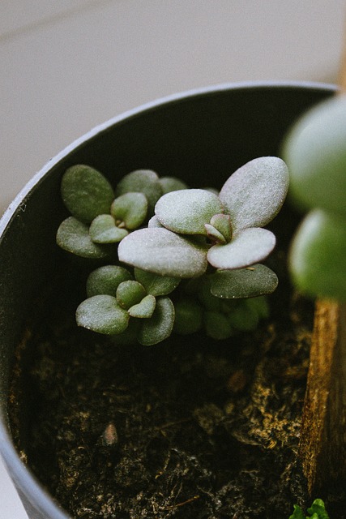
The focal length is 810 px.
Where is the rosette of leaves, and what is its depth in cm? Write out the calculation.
Position in the image: (215, 231)
Edge pixels: (128, 263), (284, 200)
Apparent size = √((284 − 128)² + (263 − 200)²) = 168 px
True size ≈ 3.9 cm
Depth = focal length × true size ÷ apparent size = 810 × 3.9 ÷ 168 = 18.8 cm
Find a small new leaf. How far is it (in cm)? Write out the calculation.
Position in the image: (243, 282)
Edge pixels: (211, 285), (277, 279)
Apparent size = √((277 − 211)² + (285 − 279)²) = 66 px
True size ≈ 1.6 cm
Depth = focal length × true size ÷ apparent size = 810 × 1.6 ÷ 66 = 19.6 cm
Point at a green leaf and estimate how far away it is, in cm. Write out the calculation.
Position in the image: (163, 253)
Edge pixels: (120, 244), (207, 263)
Apparent size = √((207 − 120)² + (263 − 244)²) = 89 px
True size ≈ 1.9 cm
Depth = focal length × true size ÷ apparent size = 810 × 1.9 ÷ 89 = 17.3 cm
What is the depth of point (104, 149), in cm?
21.7
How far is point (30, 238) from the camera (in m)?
0.20
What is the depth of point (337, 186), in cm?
12.3
